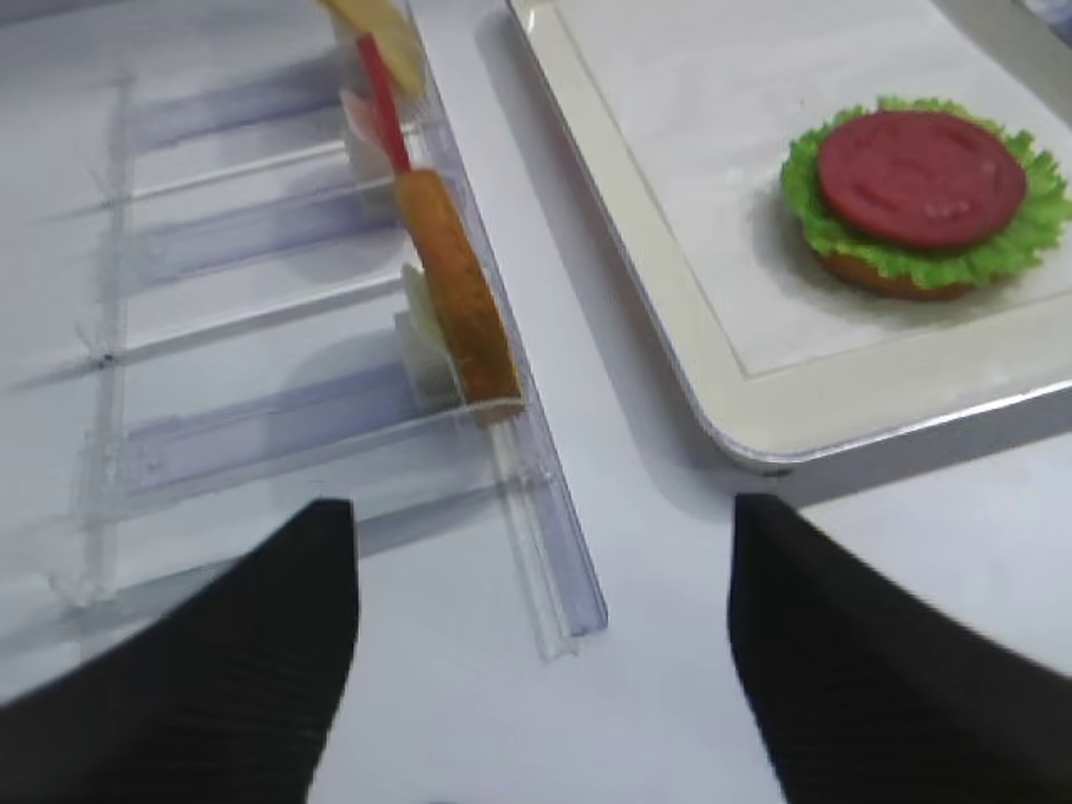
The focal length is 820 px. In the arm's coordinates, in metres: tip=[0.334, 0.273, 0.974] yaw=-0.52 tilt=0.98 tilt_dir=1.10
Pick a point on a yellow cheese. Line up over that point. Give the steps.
Yellow cheese: at (399, 34)
Spot straight below the gripper: (576, 760)
Error right in the image ≈ -0.084 m
Error up in the image ≈ 0.355 m
Image right, in the arm's axes = (cos(yaw), sin(yaw)) = (cos(-0.52), sin(-0.52)) = (0.868, -0.497)
Image up, in the arm's axes = (-sin(yaw), cos(yaw)) = (0.497, 0.868)
Move = error right · image right + error up · image up = -0.084 · (0.868, -0.497) + 0.355 · (0.497, 0.868) = (0.104, 0.350) m
Goal = tip + move = (0.334, 0.273) + (0.104, 0.350) = (0.438, 0.623) m
Length of the move = √(0.104² + 0.350²) = 0.365 m
Lined up before the move (within 0.02 m)? 0.365 ≥ 0.02, so no
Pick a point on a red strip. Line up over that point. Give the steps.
Red strip: at (365, 46)
Spot straight below the gripper: (576, 760)
Error right in the image ≈ -0.083 m
Error up in the image ≈ 0.280 m
Image right, in the arm's axes = (cos(yaw), sin(yaw)) = (cos(-0.52), sin(-0.52)) = (0.868, -0.497)
Image up, in the arm's axes = (-sin(yaw), cos(yaw)) = (0.497, 0.868)
Move = error right · image right + error up · image up = -0.083 · (0.868, -0.497) + 0.280 · (0.497, 0.868) = (0.067, 0.284) m
Goal = tip + move = (0.334, 0.273) + (0.067, 0.284) = (0.401, 0.557) m
Length of the move = √(0.067² + 0.284²) = 0.292 m
Lined up before the move (within 0.02 m)? 0.292 ≥ 0.02, so no
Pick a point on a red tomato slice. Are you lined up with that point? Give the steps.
Red tomato slice: at (925, 180)
Spot straight below the gripper: (576, 760)
Error right in the image ≈ 0.157 m
Error up in the image ≈ 0.219 m
Image right, in the arm's axes = (cos(yaw), sin(yaw)) = (cos(-0.52), sin(-0.52)) = (0.868, -0.497)
Image up, in the arm's axes = (-sin(yaw), cos(yaw)) = (0.497, 0.868)
Move = error right · image right + error up · image up = 0.157 · (0.868, -0.497) + 0.219 · (0.497, 0.868) = (0.245, 0.112) m
Goal = tip + move = (0.334, 0.273) + (0.245, 0.112) = (0.579, 0.385) m
Length of the move = √(0.245² + 0.112²) = 0.269 m
Lined up (within 0.02 m)? 0.269 ≥ 0.02, so no
